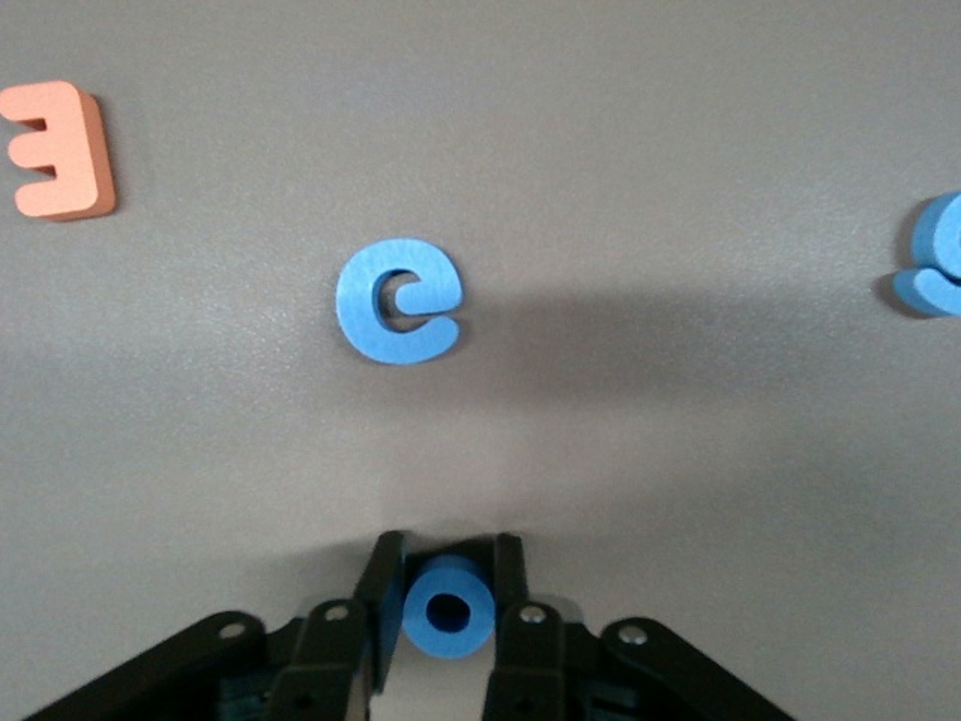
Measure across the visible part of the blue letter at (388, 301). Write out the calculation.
Physical span ≈ 3.1 cm
Edges: (337, 301), (460, 301)
Span in the image = 460 − 337 = 123 px
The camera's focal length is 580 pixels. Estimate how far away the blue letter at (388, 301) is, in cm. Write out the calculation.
Distance = focal length × physical span ÷ span in the image = 580 × 3.1 ÷ 123 = 14.6 cm
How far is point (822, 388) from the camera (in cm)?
15.6
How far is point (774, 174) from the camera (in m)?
0.152
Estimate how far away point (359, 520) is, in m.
0.157
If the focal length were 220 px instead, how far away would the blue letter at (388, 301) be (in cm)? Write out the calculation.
Distance = focal length × physical span ÷ span in the image = 220 × 3.1 ÷ 123 = 5.5 cm
